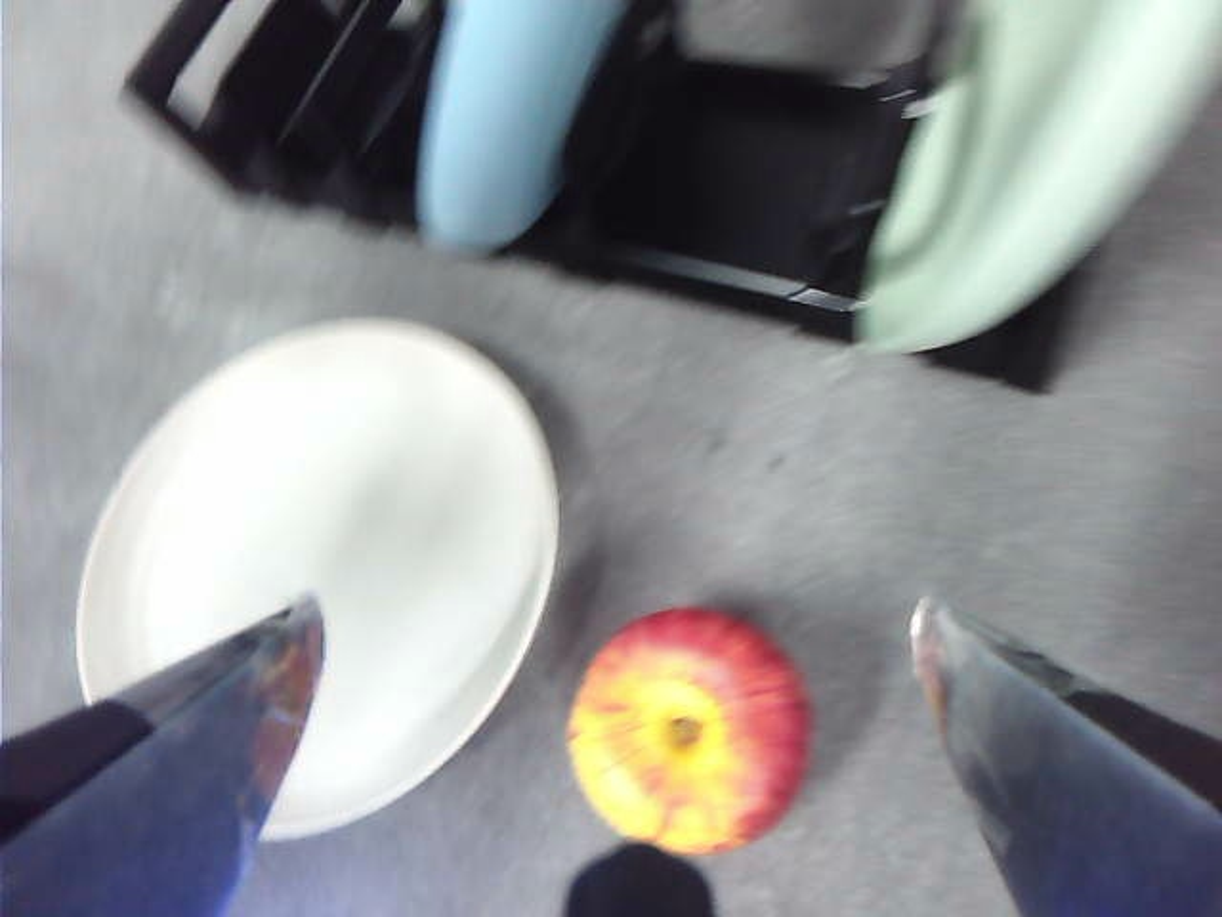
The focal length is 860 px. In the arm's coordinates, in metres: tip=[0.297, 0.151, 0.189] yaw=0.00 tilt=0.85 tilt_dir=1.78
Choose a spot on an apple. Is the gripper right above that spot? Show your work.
Apple: pixel (690, 730)
Going straight down, the gripper lands at: (715, 734)
Gap right in the picture ≈ -0.007 m
Gap up in the picture ≈ 0.002 m
Picture right, in the arm's axes = (cos(yaw), sin(yaw)) = (cos(0.00), sin(0.00)) = (1.000, 0.000)
Picture up, in the arm's axes = (-sin(yaw), cos(yaw)) = (0.000, 1.000)
Move = gap right × picture right + gap up × picture up = -0.007 × (1.000, 0.000) + 0.002 × (0.000, 1.000) = (-0.007, 0.002) m
Target = tip + move = (0.297, 0.151) + (-0.007, 0.002) = (0.290, 0.153) m
Distance to move = √((-0.007)² + 0.002²) = 0.007 m
Lined up (within 0.02 m)? 0.007 < 0.02, so yes
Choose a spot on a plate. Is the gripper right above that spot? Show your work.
Plate: pixel (323, 553)
Going straight down, the gripper lands at: (715, 734)
Gap right in the picture ≈ -0.164 m
Gap up in the picture ≈ 0.083 m
Picture right, in the arm's axes = (cos(yaw), sin(yaw)) = (cos(0.00), sin(0.00)) = (1.000, 0.000)
Picture up, in the arm's axes = (-sin(yaw), cos(yaw)) = (0.000, 1.000)
Move = gap right × picture right + gap up × picture up = -0.164 × (1.000, 0.000) + 0.083 × (0.000, 1.000) = (-0.164, 0.083) m
Target = tip + move = (0.297, 0.151) + (-0.164, 0.083) = (0.133, 0.234) m
Distance to move = √((-0.164)² + 0.083²) = 0.184 m
Lined up (within 0.02 m)? 0.184 ≥ 0.02, so no
